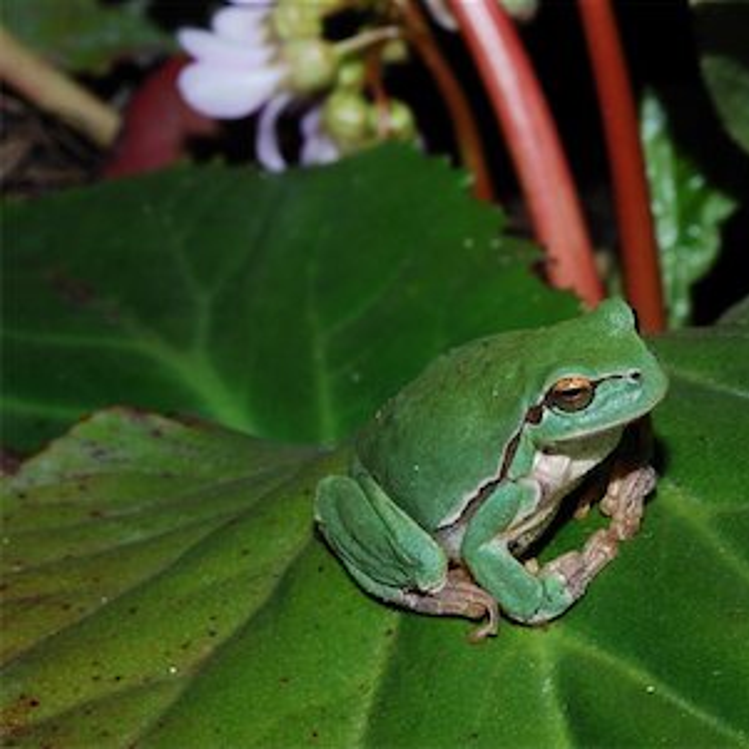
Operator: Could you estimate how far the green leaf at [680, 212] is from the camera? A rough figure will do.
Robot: It's roughly 0.47 m from the lens.
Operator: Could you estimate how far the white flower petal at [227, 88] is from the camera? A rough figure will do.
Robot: It's roughly 0.43 m from the lens.
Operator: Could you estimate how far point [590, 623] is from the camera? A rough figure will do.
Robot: It's roughly 0.32 m from the lens.
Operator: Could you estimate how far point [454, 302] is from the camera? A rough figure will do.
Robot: It's roughly 0.41 m from the lens.
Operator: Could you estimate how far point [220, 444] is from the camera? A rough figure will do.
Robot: It's roughly 0.38 m from the lens.
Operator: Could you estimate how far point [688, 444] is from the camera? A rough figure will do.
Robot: It's roughly 0.33 m from the lens.
